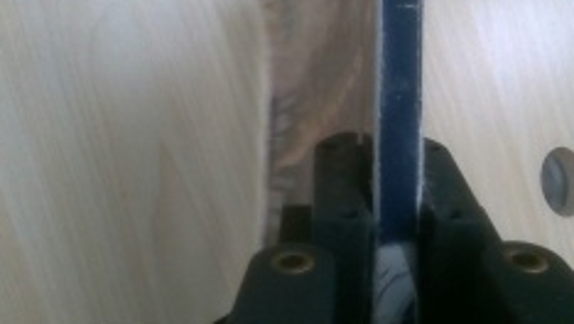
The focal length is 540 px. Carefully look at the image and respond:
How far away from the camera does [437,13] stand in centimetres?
33.4

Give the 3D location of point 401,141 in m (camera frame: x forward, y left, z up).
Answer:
(0.080, -0.017, 0.003)

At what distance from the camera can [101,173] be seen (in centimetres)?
24.7

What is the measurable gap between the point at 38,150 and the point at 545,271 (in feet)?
0.727

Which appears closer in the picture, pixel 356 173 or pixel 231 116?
pixel 356 173

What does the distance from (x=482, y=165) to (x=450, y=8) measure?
0.343ft

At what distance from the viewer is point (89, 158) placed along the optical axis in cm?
24.6

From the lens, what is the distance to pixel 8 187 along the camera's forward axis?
23.2 centimetres

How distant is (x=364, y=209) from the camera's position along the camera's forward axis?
79 millimetres

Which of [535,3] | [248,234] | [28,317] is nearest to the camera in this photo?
[28,317]

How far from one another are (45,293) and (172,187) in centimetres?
6.9

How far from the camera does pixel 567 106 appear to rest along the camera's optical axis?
37.4 cm

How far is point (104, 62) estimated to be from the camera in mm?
253

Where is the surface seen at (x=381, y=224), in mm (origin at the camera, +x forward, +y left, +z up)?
(79, -14, -9)

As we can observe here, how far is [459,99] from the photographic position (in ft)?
1.097

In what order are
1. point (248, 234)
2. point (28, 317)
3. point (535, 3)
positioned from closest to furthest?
point (28, 317)
point (248, 234)
point (535, 3)

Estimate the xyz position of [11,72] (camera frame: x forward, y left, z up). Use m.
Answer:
(0.237, 0.119, 0.039)

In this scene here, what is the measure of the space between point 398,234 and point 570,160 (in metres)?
0.346

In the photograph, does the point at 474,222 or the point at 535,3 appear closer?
the point at 474,222

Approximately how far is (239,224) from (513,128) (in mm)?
202

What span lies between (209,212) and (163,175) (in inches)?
1.12

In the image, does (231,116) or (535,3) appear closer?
(231,116)

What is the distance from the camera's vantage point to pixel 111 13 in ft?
0.838
